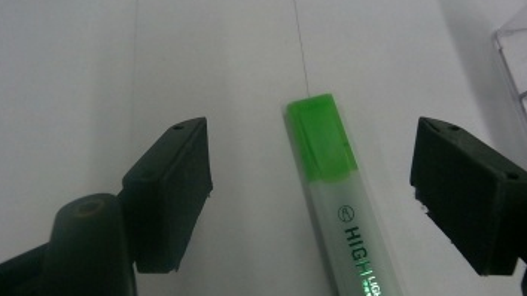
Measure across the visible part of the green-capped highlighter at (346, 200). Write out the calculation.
Actual span: about 2.3 cm
Endpoints: (316, 210), (365, 194)
Span in the image = sqrt((365 - 316)^2 + (210 - 194)^2) = 52 px
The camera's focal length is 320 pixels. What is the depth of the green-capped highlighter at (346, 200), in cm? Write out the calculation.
Depth = focal length * actual span / span in the image = 320 * 2.3 / 52 = 14.2 cm
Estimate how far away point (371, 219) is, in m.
0.14
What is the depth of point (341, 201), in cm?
14.0
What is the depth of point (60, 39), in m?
0.18
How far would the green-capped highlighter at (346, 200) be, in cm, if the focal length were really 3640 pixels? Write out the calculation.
Depth = focal length * actual span / span in the image = 3640 * 2.3 / 52 = 161.0 cm
